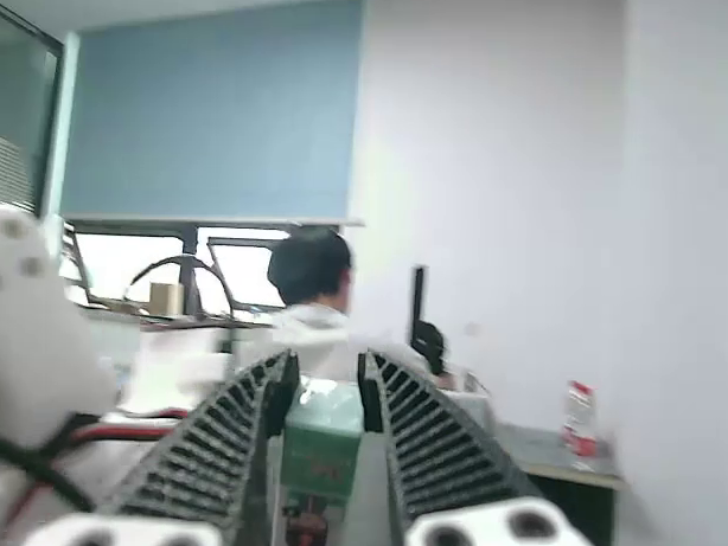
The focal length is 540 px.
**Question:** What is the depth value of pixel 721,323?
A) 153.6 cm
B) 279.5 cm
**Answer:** A

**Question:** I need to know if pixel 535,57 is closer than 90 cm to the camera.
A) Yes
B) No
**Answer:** B

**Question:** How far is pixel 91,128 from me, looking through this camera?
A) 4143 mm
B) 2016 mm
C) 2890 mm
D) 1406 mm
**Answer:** C

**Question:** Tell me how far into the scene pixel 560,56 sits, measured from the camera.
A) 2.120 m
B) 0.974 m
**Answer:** A

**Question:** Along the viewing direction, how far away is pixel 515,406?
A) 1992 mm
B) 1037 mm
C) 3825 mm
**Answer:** A

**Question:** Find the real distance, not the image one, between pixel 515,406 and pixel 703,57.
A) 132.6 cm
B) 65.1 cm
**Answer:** A

